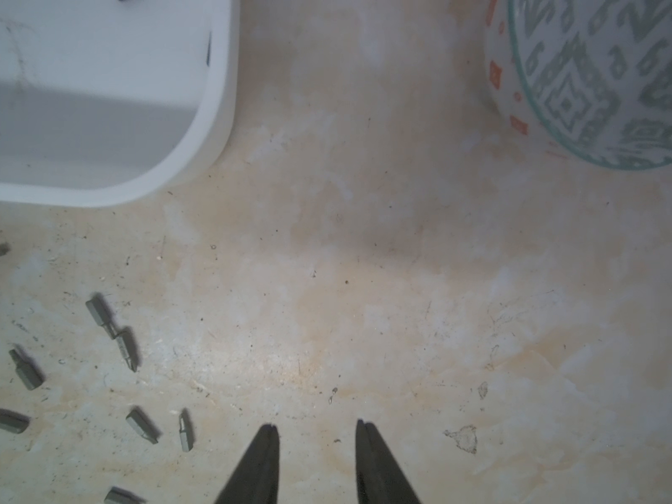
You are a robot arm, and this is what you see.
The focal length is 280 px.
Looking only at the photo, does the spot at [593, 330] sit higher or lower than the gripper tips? Higher.
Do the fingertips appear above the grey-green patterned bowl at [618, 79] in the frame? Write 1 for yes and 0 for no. 0.
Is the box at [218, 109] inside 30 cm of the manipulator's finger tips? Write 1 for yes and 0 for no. 1
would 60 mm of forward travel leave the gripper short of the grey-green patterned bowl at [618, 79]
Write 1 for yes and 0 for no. 1
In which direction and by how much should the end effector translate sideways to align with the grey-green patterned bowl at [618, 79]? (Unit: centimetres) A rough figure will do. 15 cm right.
